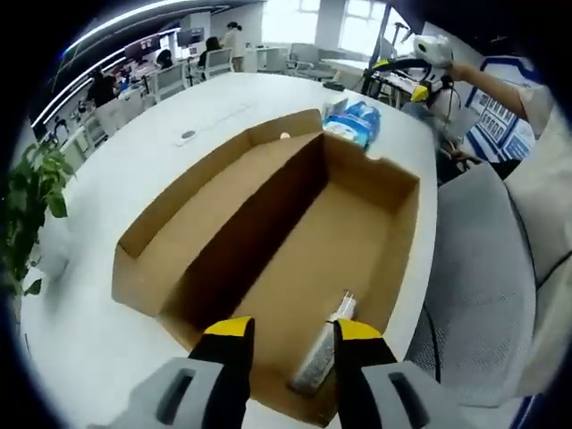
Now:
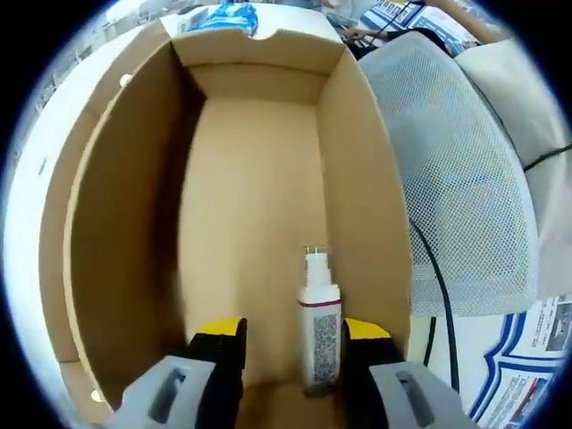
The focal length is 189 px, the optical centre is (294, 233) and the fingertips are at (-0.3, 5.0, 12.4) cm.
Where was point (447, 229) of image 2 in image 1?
[457, 339]
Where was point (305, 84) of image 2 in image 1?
[390, 199]
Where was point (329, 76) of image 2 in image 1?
[405, 198]
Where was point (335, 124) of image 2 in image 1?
[396, 231]
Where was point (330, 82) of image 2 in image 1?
[403, 204]
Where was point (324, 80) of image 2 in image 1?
[402, 200]
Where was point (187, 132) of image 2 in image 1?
[307, 201]
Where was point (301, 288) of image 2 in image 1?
[332, 313]
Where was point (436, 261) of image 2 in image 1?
[438, 353]
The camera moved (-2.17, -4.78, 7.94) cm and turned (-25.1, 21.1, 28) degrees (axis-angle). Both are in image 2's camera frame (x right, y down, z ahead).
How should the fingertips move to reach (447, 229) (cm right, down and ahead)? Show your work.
Same point in image 1: (457, 339)
Lens distortion: too large to triangulate
Depth ≈ 17.9 cm
Right of the camera ≈ 19.1 cm
Down from the camera ≈ -0.5 cm
Offset = (right, down, depth) - fingertips = (19.1, -0.5, 17.9) - (-0.3, 5.0, 12.4) = (19.4, -5.5, 5.5) cm
Between the fingers? no
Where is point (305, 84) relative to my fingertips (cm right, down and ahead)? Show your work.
Same point in image 1: (390, 199)
Lens distortion: too large to triangulate
Depth ≈ 14.8 cm
Right of the camera ≈ 1.0 cm
Down from the camera ≈ -15.2 cm
Offset = (right, down, depth) - fingertips = (1.0, -15.2, 14.8) - (-0.3, 5.0, 12.4) = (1.3, -20.2, 2.4) cm
Between the fingers? no
